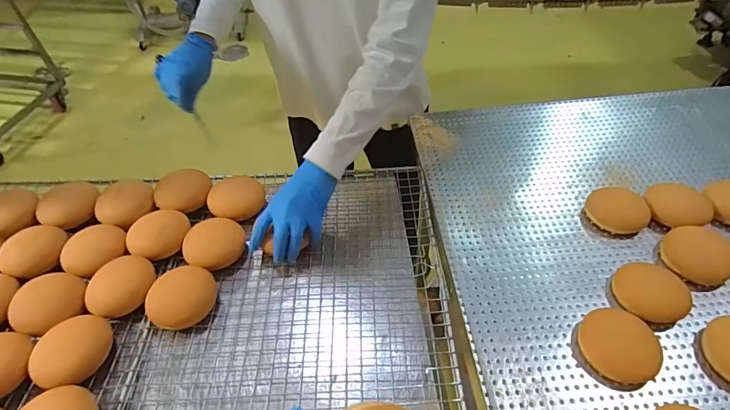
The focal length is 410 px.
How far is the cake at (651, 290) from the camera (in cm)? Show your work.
Opposite edges: (615, 271), (688, 313)
Actual span ≈ 12.7 cm
Span in pixels = √((688 - 615)² + (313 - 271)²) = 84 px
Depth = focal length × actual span / span in pixels = 410 × 12.7 / 84 = 62.0 cm
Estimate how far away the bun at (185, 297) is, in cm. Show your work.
Opposite edges: (145, 298), (217, 298)
Actual span ≈ 10.6 cm
Span in pixels = 217 - 145 = 72 px
Depth = focal length × actual span / span in pixels = 410 × 10.6 / 72 = 60.4 cm
